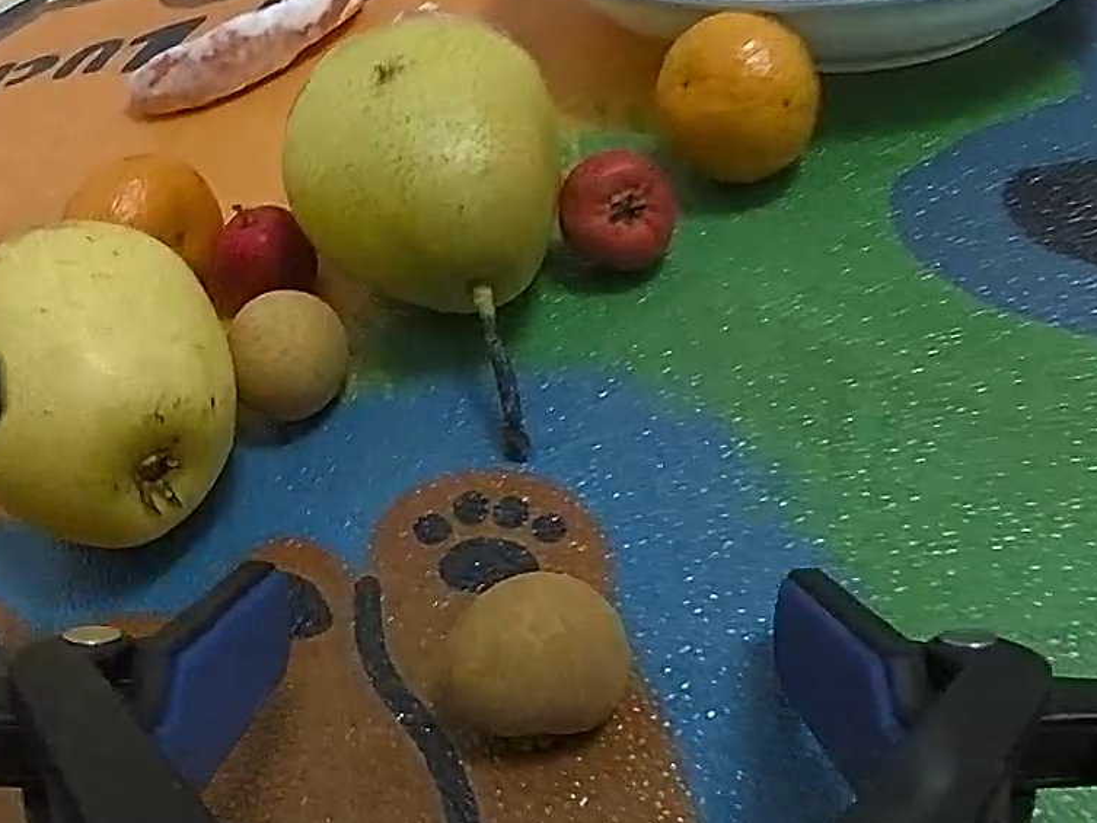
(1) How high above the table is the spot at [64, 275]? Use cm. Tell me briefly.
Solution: It's 5.5 centimeters up.
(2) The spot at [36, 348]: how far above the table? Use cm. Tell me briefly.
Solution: Its height is 5.2 centimeters.
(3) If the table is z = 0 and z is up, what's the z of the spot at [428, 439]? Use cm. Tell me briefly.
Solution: It's 0.0 centimeters up.
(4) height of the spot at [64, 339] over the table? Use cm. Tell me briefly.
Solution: It's 5.1 centimeters up.
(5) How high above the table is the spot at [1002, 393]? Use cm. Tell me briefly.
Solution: It's 0.0 centimeters up.
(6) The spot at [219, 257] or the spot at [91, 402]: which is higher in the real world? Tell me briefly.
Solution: The spot at [91, 402] is higher.
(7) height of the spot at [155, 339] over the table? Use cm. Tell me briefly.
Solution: It's 4.4 centimeters up.
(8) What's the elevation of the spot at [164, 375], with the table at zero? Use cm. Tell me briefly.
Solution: Its height is 4.0 centimeters.
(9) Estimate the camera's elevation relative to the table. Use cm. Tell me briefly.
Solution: It's 15.4 centimeters up.
